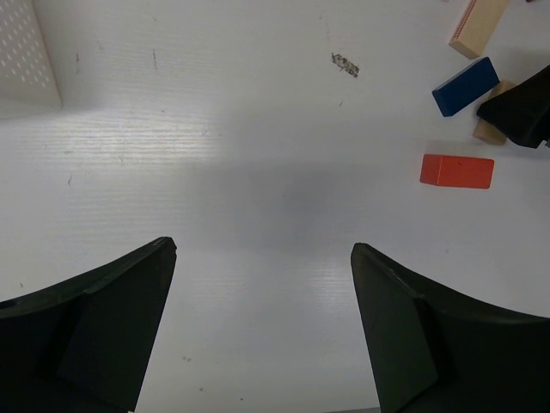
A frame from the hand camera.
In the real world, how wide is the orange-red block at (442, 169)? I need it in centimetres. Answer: Around 3.0 centimetres, I'd say.
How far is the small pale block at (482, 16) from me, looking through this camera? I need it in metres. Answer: 0.317 metres from the camera.
